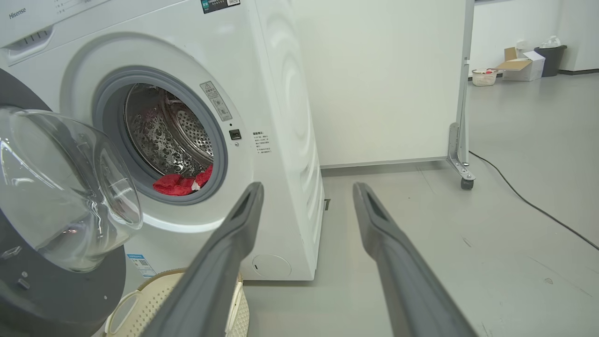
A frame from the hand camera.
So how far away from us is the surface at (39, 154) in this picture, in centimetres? Maybe 29.6 cm.
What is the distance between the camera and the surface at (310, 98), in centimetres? Close to 94.6 cm.
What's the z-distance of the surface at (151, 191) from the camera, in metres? Around 0.580 m.
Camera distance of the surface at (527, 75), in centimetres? About 211.4 cm.
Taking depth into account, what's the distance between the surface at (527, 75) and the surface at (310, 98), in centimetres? I'd say 256.7 cm.
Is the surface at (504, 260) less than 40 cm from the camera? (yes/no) No.
